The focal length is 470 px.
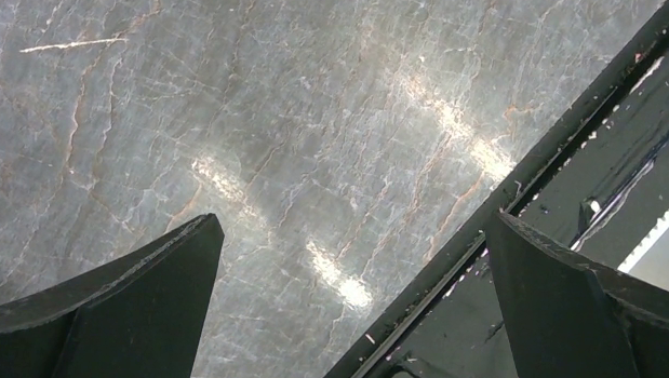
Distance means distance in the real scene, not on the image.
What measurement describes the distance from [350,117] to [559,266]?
281mm

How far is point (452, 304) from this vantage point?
16.11 inches

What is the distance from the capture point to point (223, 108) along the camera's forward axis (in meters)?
0.349

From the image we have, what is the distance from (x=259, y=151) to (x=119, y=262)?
0.854ft

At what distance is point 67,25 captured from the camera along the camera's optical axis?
1.057 ft

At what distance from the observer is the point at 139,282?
0.313 ft

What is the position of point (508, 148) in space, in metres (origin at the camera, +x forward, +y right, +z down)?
(0.389, 0.148, -0.035)

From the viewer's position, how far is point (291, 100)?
1.163 feet

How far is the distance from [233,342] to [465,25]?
0.317 meters

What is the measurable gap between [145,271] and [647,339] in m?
0.090

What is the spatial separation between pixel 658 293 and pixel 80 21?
0.361 metres

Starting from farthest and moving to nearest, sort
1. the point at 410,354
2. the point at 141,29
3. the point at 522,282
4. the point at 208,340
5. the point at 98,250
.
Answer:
the point at 410,354 → the point at 208,340 → the point at 98,250 → the point at 141,29 → the point at 522,282

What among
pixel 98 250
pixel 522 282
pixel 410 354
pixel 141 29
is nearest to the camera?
pixel 522 282

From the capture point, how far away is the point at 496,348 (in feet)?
1.381

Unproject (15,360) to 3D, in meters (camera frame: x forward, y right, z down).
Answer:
(0.063, -0.041, 0.022)

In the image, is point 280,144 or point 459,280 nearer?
point 280,144

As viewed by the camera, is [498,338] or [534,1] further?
[498,338]

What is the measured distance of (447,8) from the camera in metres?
0.357

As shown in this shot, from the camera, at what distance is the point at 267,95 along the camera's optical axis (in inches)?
13.83

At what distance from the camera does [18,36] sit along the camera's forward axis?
319 mm

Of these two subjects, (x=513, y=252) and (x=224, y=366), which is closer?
(x=513, y=252)

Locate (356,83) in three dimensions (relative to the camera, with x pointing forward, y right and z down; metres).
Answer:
(0.359, 0.017, -0.082)

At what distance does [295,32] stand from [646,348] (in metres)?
0.320
